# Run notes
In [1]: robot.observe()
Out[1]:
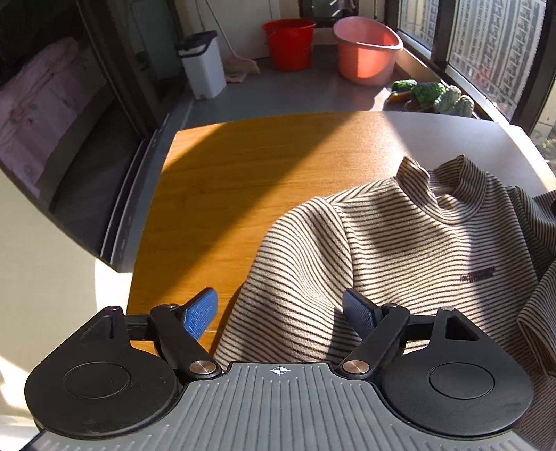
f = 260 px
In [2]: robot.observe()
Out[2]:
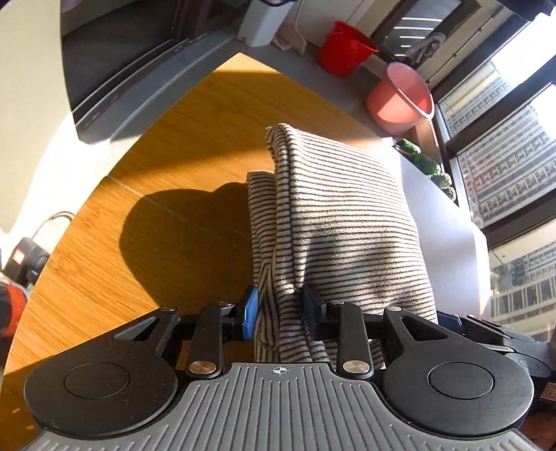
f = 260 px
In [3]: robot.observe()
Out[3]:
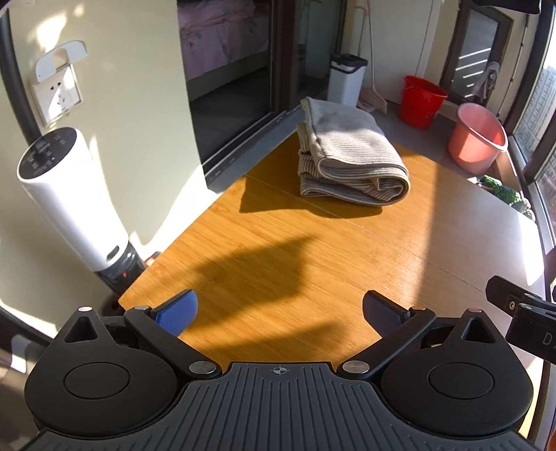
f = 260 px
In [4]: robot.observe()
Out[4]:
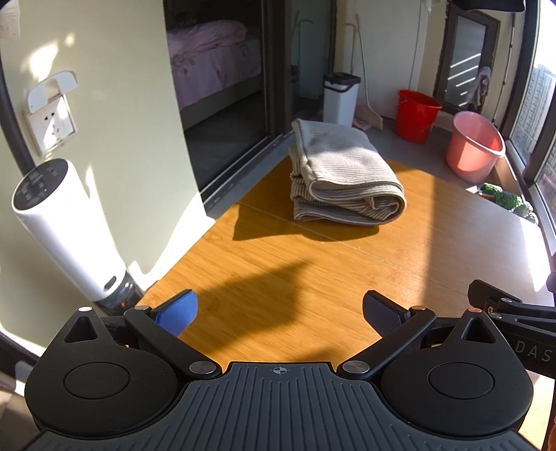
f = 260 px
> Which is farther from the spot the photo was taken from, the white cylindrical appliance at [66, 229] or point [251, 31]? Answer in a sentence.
I'd go with point [251, 31].
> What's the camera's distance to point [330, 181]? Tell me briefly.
Around 12.7 inches.
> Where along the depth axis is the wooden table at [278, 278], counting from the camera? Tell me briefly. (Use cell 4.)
12.2 inches or so.
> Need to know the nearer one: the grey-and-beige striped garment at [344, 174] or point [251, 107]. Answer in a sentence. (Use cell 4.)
That's the grey-and-beige striped garment at [344, 174].
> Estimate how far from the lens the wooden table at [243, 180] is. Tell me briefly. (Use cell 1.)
Looks like 10.1 inches.
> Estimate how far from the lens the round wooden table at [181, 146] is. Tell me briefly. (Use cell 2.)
8.0 inches, roughly.
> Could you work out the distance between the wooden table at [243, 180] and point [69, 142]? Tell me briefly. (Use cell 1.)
About 59.3 inches.
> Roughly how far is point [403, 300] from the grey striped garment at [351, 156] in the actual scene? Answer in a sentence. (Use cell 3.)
The distance is about 7.9 inches.
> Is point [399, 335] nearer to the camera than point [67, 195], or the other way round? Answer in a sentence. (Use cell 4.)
Point [399, 335] is nearer the lens.
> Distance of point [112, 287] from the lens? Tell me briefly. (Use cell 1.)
About 23.9 inches.
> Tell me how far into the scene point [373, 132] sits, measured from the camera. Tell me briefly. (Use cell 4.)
Maybe 65.9 inches.
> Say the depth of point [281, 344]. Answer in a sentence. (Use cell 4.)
I'd estimate 10.0 inches.
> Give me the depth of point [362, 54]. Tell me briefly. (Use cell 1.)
Around 43.3 inches.
